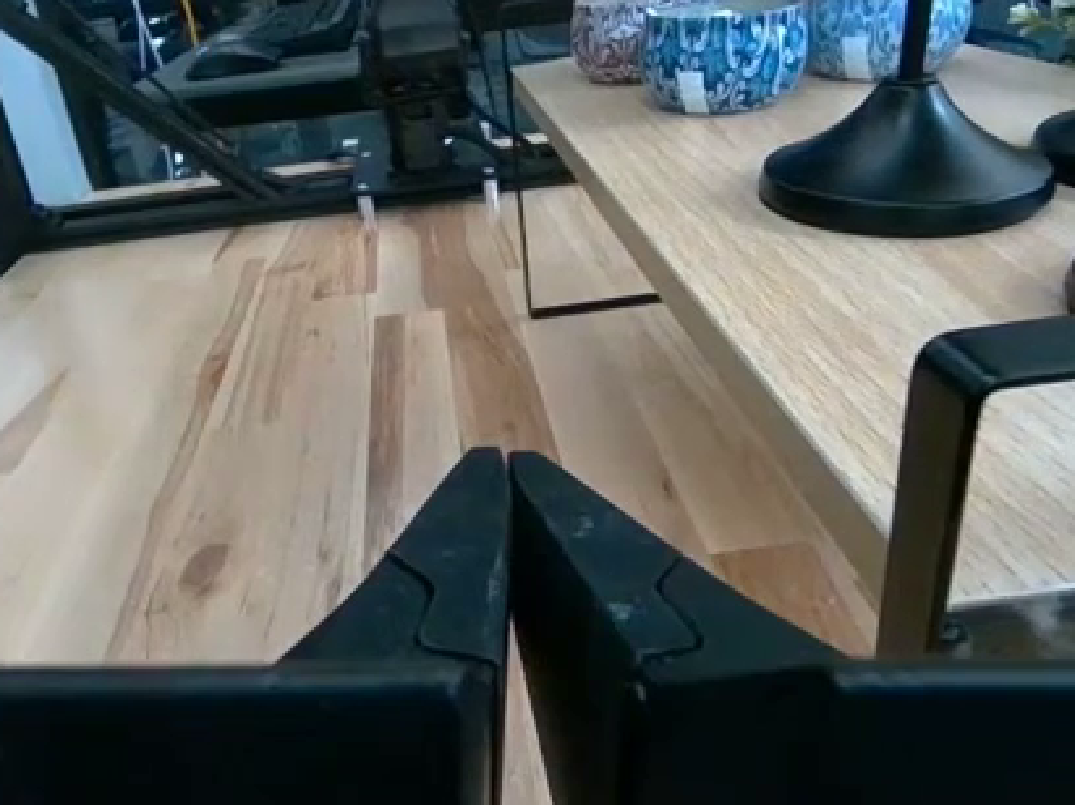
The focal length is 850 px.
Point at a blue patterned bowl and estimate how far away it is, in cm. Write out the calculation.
Pixel: (725, 43)
Endpoints: (644, 56), (804, 56)
Size in the image = 804 − 644 = 160 px
Actual size ≈ 6.2 cm
Depth = focal length × actual size ÷ size in the image = 850 × 6.2 ÷ 160 = 32.9 cm
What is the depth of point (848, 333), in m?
0.163
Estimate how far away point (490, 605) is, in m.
0.066
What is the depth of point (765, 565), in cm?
31.1
